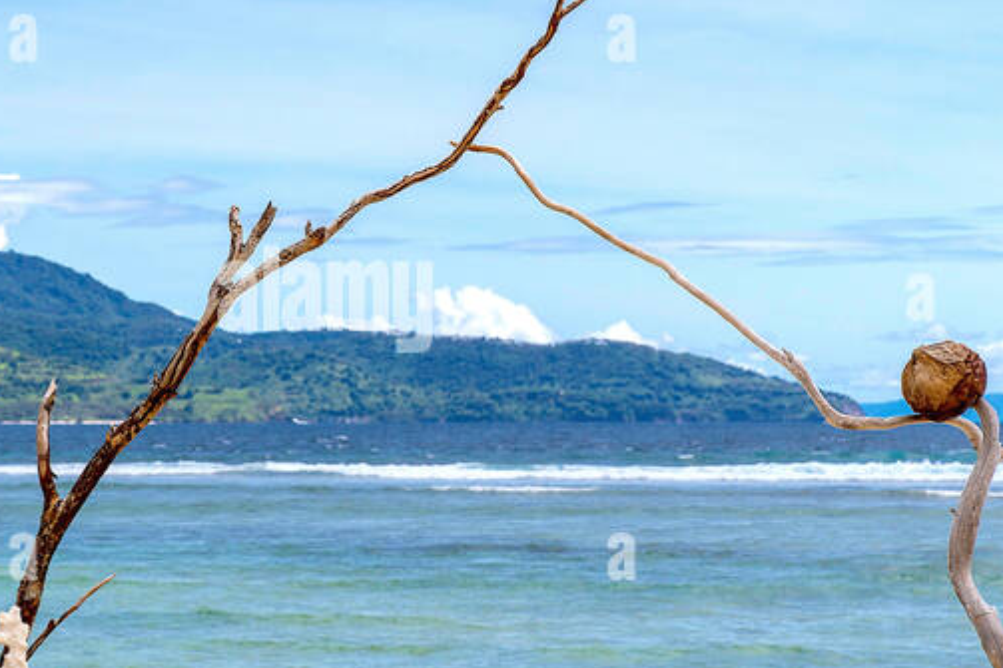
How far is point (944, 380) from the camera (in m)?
6.758
